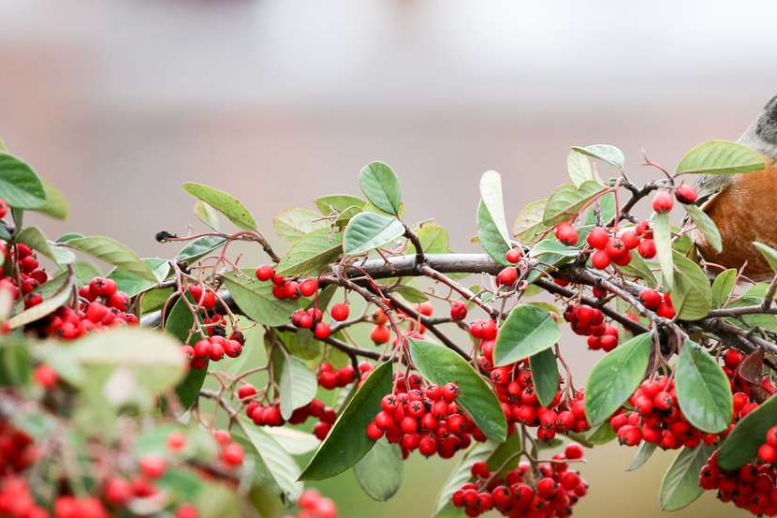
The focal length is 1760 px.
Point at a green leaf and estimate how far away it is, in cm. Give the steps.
Location: (351, 427)
Opposite edges: (315, 481), (392, 362)
Apparent size = √((392 - 315)² + (481 - 362)²) = 142 px
Real size ≈ 6.0 cm
Depth = focal length · real size / apparent size = 1760 · 6.0 / 142 = 74.4 cm
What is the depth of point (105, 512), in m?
0.55
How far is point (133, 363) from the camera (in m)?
0.57
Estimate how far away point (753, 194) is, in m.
0.96
